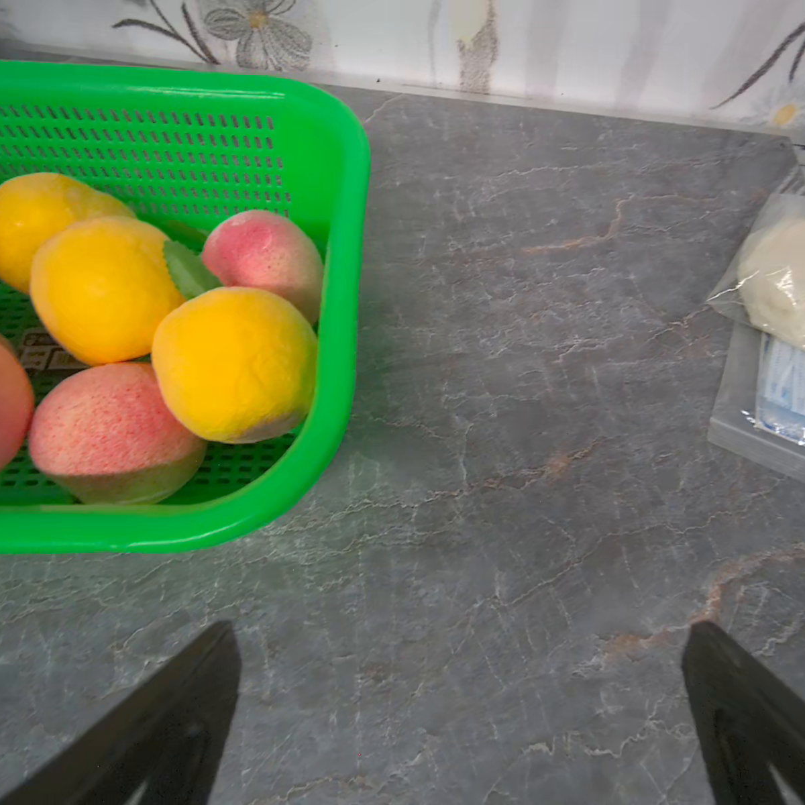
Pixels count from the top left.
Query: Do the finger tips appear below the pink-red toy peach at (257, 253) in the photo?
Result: yep
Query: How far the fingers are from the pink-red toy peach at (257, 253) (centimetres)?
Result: 23.5 centimetres
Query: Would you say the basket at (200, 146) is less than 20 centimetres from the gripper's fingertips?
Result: nope
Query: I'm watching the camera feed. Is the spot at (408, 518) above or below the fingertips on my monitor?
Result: above
